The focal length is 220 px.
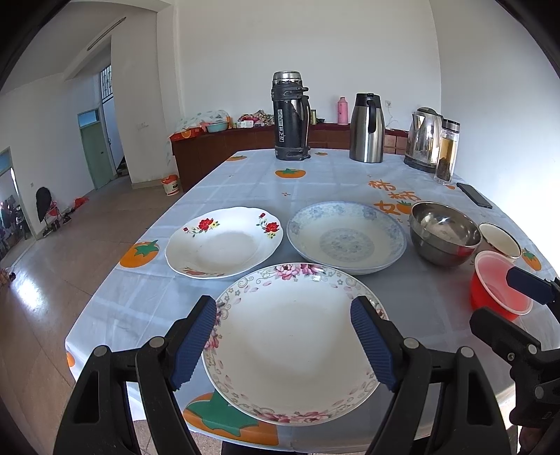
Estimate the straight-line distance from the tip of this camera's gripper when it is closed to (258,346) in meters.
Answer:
0.092

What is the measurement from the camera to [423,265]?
0.869 feet

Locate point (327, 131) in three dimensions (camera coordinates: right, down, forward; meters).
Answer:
(0.484, -1.194, 2.097)

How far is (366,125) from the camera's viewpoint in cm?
61.7

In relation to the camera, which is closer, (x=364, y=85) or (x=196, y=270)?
(x=196, y=270)

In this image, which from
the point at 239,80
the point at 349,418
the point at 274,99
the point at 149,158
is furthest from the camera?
the point at 149,158

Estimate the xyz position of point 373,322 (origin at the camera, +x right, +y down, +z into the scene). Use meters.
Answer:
(0.041, 0.036, 0.085)

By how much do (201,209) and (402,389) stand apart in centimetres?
46.9

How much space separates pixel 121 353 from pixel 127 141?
4.274 metres

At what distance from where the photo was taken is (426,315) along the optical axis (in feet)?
0.649

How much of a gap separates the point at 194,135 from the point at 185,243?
2.552 m

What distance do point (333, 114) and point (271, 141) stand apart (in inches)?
34.59

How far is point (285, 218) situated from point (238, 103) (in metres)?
2.741

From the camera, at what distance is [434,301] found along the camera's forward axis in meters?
0.211

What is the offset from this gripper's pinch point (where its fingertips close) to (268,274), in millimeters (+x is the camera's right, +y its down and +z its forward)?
(-15, 3, 110)

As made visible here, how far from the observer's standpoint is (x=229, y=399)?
0.124m

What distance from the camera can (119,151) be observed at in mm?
4194

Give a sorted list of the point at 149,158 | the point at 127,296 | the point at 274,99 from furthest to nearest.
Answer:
1. the point at 149,158
2. the point at 274,99
3. the point at 127,296

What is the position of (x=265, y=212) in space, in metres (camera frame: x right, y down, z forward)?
(-0.029, -0.047, 0.349)

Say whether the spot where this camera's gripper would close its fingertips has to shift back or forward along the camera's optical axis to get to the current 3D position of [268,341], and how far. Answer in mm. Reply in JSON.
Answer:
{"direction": "forward", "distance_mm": 64}

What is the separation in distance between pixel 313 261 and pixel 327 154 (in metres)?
0.669

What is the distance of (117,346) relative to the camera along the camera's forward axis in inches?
7.07

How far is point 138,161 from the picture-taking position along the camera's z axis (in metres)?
3.009

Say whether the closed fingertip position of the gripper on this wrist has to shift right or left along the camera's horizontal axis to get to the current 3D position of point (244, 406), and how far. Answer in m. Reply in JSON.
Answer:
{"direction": "left", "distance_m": 0.028}

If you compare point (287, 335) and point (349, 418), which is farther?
point (287, 335)

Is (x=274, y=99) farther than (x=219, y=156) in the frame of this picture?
No

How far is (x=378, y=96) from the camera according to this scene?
1.851ft
